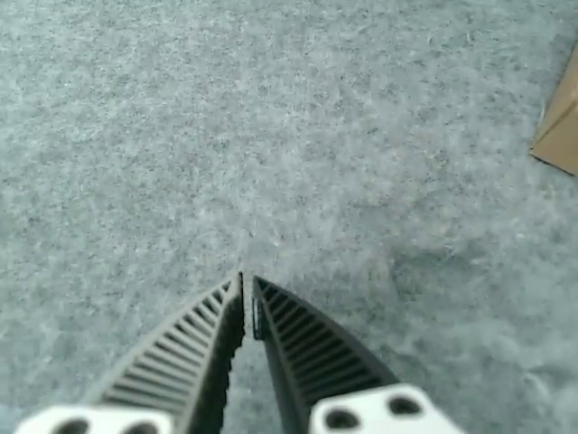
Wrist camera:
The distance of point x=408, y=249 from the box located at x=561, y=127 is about 9 centimeters.
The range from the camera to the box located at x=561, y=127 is 19 centimeters.
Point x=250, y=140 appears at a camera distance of 21 centimeters.
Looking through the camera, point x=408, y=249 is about 18 centimeters away.
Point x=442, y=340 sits 17 centimeters from the camera.
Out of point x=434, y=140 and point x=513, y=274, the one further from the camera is point x=434, y=140.
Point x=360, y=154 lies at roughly 21 centimeters from the camera.
